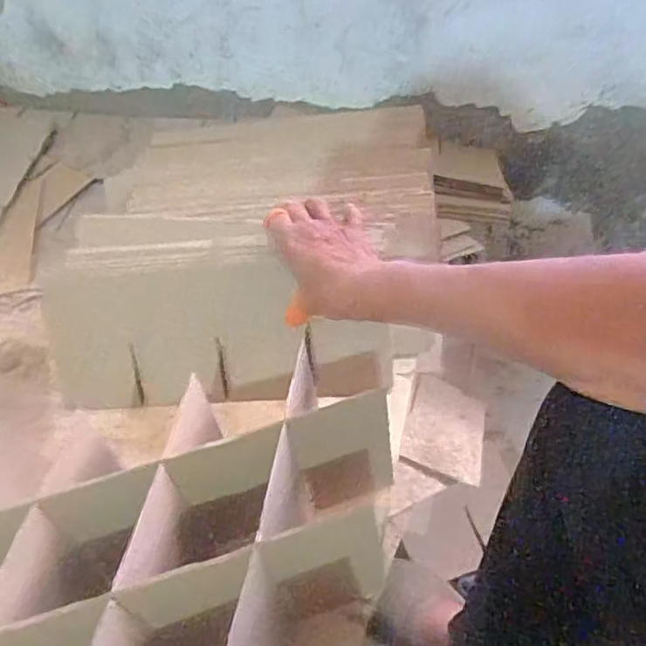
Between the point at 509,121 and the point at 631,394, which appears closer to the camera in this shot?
the point at 631,394

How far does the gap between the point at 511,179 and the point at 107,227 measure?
0.598 metres

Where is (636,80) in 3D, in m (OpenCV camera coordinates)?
(0.398, -0.307, 0.766)

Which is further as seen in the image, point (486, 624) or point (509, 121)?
point (509, 121)

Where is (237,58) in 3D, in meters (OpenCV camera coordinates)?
(-0.117, -0.362, 0.826)

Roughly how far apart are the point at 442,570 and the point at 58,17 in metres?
0.900

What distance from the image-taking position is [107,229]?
59.7 cm

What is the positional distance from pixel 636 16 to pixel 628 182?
9.15 inches

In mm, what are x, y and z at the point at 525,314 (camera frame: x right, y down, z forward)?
(127, -5, 379)

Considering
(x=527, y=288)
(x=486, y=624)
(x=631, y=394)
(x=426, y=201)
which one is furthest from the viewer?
(x=426, y=201)

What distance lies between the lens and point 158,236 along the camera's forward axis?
59.5 centimetres

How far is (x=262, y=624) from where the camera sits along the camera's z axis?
33.1 centimetres

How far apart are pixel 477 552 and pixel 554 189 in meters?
0.534

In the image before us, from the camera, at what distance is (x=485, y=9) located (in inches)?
29.33

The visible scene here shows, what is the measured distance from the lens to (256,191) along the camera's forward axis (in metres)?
0.624

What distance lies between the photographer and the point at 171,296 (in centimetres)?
56.2

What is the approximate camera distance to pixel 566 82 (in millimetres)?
790

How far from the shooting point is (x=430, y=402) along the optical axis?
2.223 feet

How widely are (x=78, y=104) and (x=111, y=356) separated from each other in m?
0.507

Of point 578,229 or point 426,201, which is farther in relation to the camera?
point 578,229

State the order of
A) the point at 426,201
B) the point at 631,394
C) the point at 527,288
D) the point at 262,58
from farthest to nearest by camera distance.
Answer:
the point at 262,58 > the point at 426,201 > the point at 527,288 > the point at 631,394

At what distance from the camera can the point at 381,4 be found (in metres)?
0.763

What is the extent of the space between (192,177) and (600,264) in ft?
1.445
